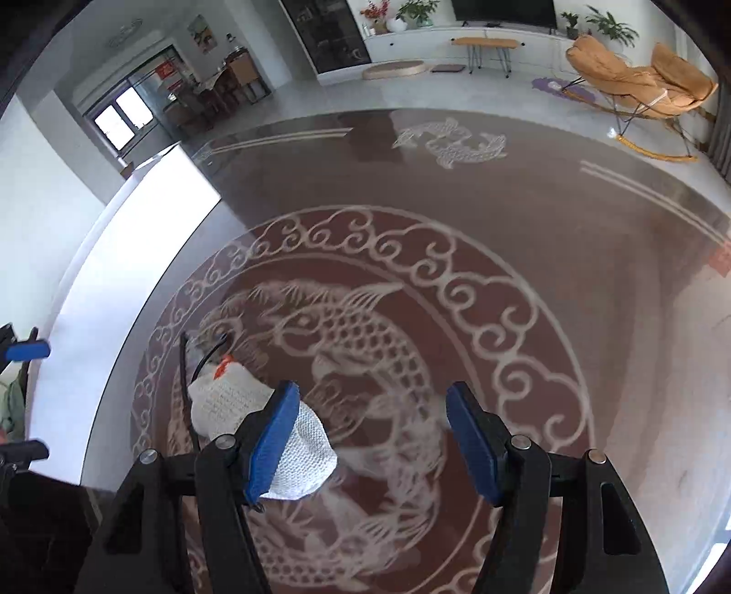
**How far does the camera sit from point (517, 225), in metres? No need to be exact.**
0.17 metres

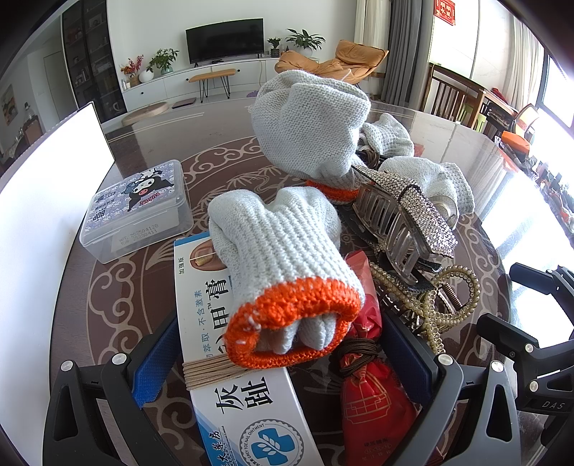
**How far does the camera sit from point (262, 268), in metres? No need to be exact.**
0.06 metres

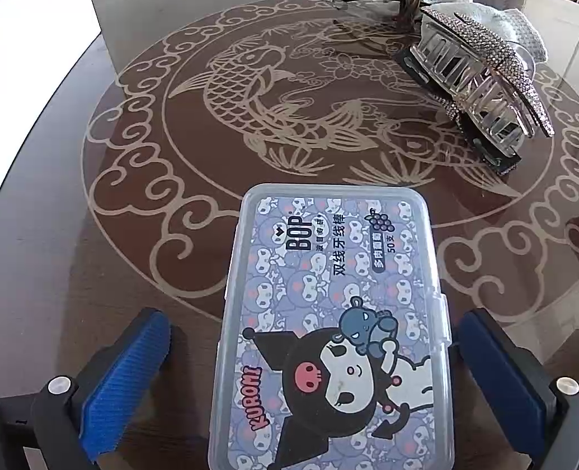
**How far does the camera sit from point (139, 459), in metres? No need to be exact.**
0.09 metres

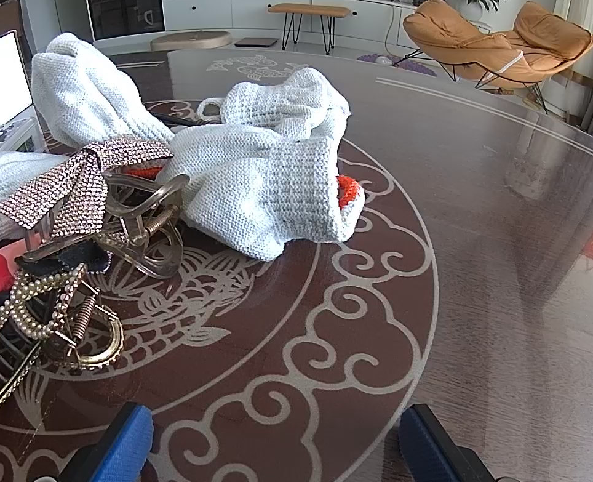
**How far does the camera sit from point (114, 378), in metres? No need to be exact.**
0.12 metres

